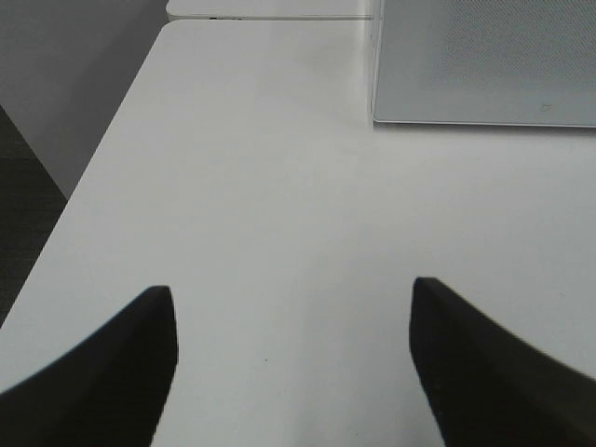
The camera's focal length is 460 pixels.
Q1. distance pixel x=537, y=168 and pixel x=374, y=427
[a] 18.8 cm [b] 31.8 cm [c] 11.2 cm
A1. b

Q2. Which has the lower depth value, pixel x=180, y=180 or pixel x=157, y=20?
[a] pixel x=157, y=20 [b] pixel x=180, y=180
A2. b

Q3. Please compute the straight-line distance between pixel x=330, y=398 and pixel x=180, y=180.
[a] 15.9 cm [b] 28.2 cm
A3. b

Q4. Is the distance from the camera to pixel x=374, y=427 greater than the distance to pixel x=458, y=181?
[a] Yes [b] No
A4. b

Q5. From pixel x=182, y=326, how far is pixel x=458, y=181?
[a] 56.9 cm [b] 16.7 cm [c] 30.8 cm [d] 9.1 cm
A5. c

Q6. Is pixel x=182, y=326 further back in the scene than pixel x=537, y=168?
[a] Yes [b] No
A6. b

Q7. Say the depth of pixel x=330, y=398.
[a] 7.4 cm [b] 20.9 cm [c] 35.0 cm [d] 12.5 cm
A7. c

